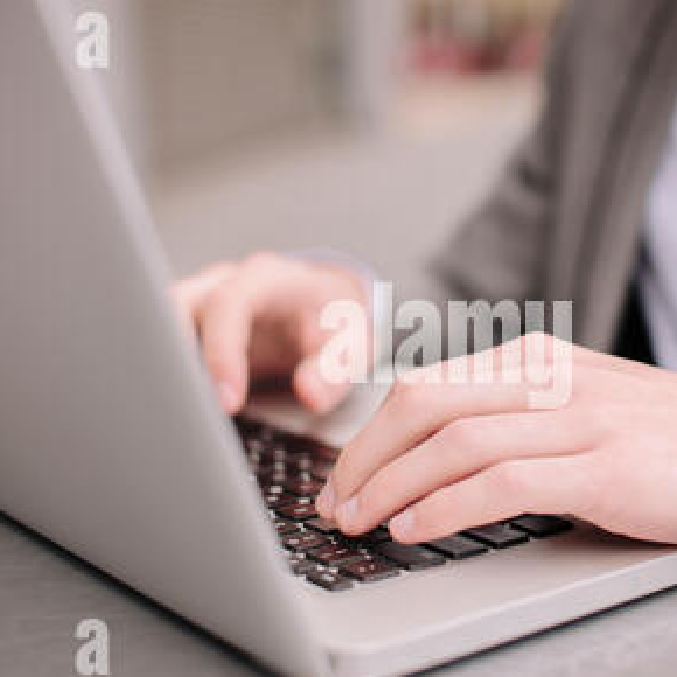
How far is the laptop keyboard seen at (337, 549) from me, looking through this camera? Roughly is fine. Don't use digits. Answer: five hundred sixty-three millimetres
